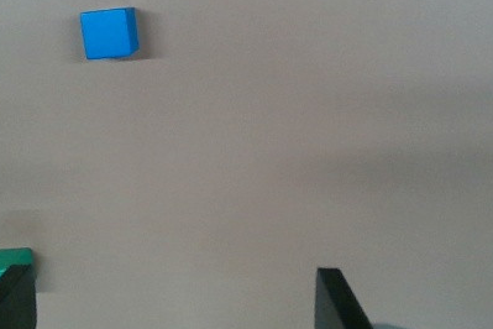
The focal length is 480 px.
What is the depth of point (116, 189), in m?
0.594
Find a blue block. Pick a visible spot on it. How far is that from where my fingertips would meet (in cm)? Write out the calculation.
Where the fingertips would meet: at (180, 280), depth ~ 16.4 cm
Blue block: at (111, 29), depth ~ 49.4 cm
Ahead = object depth - fingertip depth = 49.4 - 16.4 = 33.0 cm
Right of the fingertips ~ -9.3 cm
Down from the fingertips ~ -13.9 cm
Total distance = sqrt(ahead**2 + right**2 + down**2) = sqrt(33.0**2 + (-9.3)**2 + (-13.9)**2) = 37.0 cm
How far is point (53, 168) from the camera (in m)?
0.589
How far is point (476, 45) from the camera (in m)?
0.538
